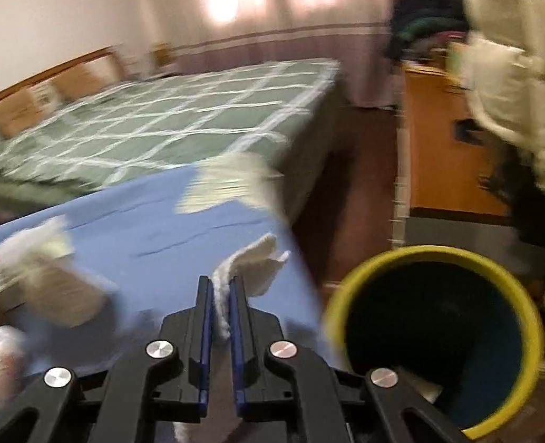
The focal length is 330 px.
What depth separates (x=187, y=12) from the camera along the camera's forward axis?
110.08 inches

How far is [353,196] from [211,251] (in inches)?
65.34

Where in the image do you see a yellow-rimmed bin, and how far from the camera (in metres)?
(437, 339), 0.389 metres

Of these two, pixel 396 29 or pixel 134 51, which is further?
pixel 134 51

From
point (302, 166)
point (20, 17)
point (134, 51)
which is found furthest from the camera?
point (134, 51)

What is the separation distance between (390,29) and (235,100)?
1.53m

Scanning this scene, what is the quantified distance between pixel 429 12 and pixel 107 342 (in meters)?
2.47

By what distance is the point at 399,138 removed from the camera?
2324mm

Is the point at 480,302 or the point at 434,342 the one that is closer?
the point at 480,302

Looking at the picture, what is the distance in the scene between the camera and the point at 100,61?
8.143 ft

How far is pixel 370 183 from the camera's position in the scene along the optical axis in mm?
1966

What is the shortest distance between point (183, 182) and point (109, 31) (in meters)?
3.19

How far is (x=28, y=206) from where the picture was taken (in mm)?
1179

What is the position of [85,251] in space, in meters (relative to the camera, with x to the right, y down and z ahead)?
(-0.235, 0.041, 0.360)

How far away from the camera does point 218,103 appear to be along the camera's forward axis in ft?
4.95

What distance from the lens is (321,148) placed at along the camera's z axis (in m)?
1.56

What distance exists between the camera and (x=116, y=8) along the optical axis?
2559mm

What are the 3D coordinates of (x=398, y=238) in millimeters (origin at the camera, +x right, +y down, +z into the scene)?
(296, 41, 716)

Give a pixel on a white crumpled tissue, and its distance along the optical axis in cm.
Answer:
(247,265), 14.3 cm
